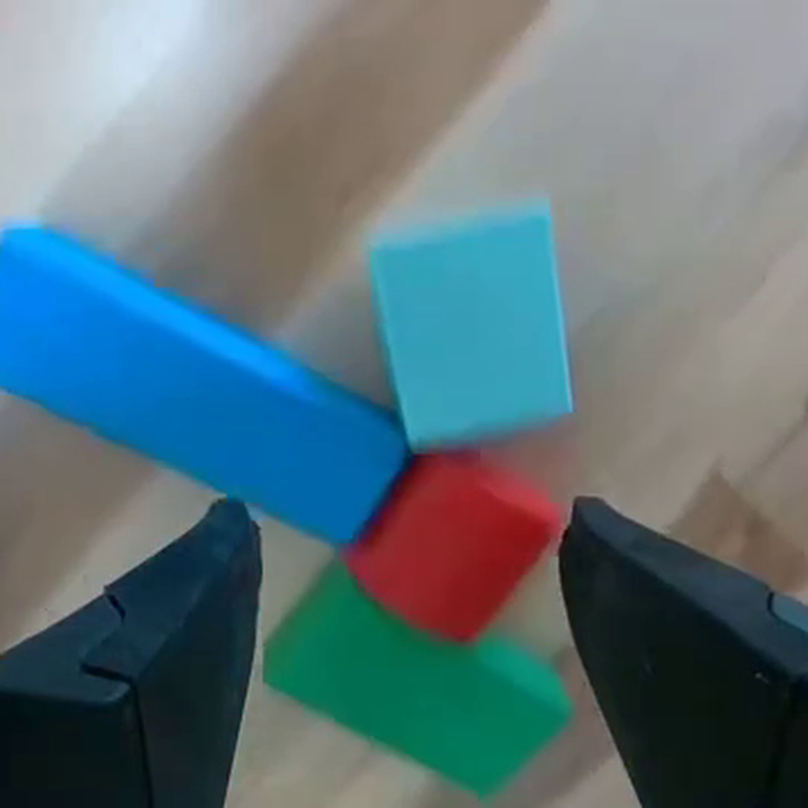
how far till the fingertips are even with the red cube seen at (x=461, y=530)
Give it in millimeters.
around 21 millimeters

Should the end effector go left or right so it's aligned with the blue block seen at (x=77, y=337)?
left

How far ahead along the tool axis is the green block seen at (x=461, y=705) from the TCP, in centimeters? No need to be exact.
around 2 centimeters

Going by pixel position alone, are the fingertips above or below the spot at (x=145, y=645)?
above

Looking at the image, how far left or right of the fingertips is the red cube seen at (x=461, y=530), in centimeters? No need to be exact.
right 1 centimeter

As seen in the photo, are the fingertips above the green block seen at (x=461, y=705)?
yes

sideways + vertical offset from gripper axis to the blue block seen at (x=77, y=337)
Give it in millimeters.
left 53 millimeters / up 27 millimeters

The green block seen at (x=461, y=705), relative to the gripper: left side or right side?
right

